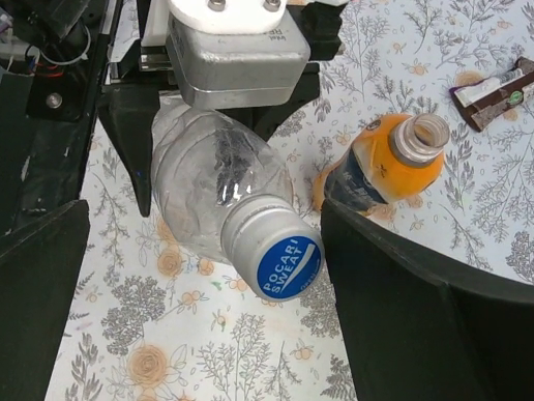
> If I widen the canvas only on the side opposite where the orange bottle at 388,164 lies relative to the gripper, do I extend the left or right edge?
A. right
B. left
B
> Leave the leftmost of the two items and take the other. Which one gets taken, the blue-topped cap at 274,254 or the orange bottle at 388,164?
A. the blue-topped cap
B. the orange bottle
B
